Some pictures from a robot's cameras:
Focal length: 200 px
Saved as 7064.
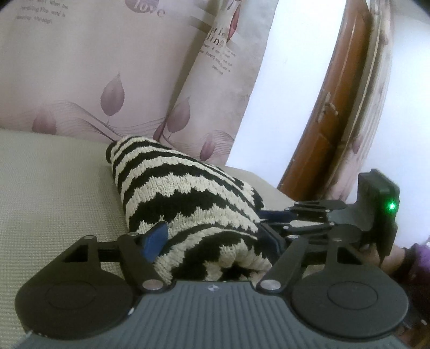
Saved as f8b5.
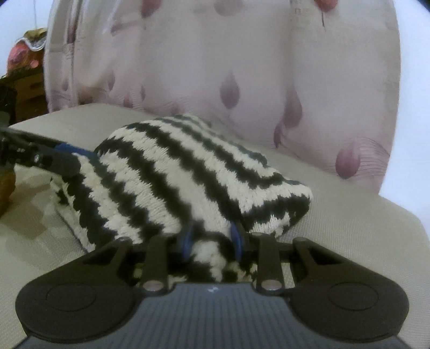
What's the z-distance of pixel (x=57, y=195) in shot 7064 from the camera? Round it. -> about 18 centimetres
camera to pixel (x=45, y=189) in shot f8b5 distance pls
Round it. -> about 21 centimetres
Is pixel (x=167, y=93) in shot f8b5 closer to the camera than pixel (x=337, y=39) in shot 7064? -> yes
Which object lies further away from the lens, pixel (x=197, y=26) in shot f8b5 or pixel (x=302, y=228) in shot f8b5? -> pixel (x=197, y=26) in shot f8b5
